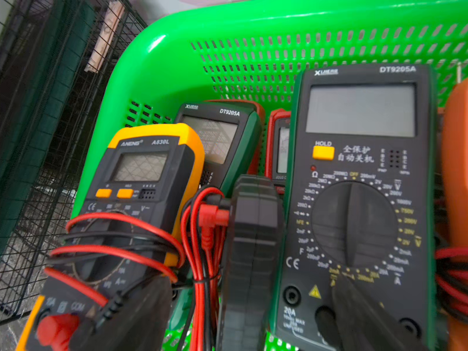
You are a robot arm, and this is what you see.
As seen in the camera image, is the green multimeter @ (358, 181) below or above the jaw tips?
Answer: Above.
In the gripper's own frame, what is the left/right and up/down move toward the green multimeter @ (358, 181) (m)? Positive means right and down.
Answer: [0.062, -0.034]
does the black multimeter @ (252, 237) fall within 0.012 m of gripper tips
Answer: No.
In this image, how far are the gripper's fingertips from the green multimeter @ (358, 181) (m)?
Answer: 0.081
